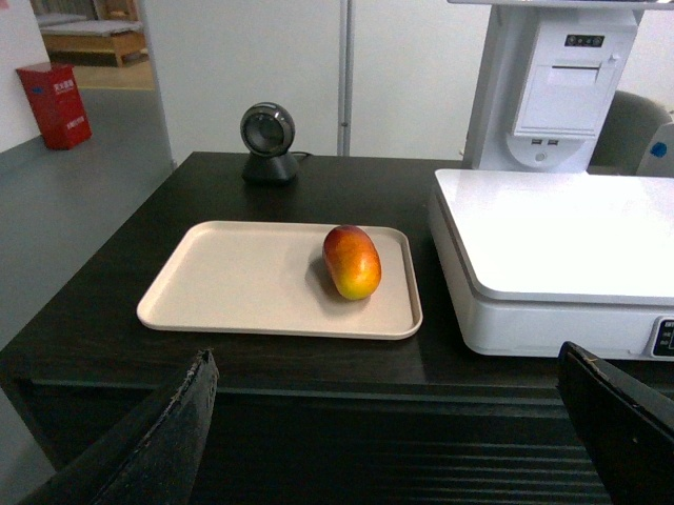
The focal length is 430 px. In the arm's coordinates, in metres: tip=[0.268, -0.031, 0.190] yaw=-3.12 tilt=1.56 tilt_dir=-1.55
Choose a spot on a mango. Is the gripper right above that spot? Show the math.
Mango: pixel (350, 251)
Where the gripper would land: below the picture
Error right in the picture ≈ 0.003 m
Error up in the picture ≈ 0.330 m
Picture right, in the arm's axes = (cos(yaw), sin(yaw)) = (cos(-3.12), sin(-3.12)) = (-1.000, -0.022)
Picture up, in the arm's axes = (-sin(yaw), cos(yaw)) = (0.022, -1.000)
Move = error right * picture right + error up * picture up = 0.003 * (-1.000, -0.022) + 0.330 * (0.022, -1.000) = (0.004, -0.330) m
New position = tip + move = (0.268, -0.031) + (0.004, -0.330) = (0.272, -0.361) m
Distance to move = sqrt(0.004^2 + (-0.330)^2) = 0.330 m
Lined up (within 0.02 m)? 0.330 >= 0.02, so no
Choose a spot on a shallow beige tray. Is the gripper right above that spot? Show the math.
Shallow beige tray: pixel (237, 276)
Where the gripper would land: below the picture
Error right in the picture ≈ -0.130 m
Error up in the picture ≈ 0.356 m
Picture right, in the arm's axes = (cos(yaw), sin(yaw)) = (cos(-3.12), sin(-3.12)) = (-1.000, -0.022)
Picture up, in the arm's axes = (-sin(yaw), cos(yaw)) = (0.022, -1.000)
Move = error right * picture right + error up * picture up = -0.130 * (-1.000, -0.022) + 0.356 * (0.022, -1.000) = (0.138, -0.353) m
New position = tip + move = (0.268, -0.031) + (0.138, -0.353) = (0.406, -0.384) m
Distance to move = sqrt(0.138^2 + (-0.353)^2) = 0.379 m
Lined up (within 0.02 m)? 0.379 >= 0.02, so no
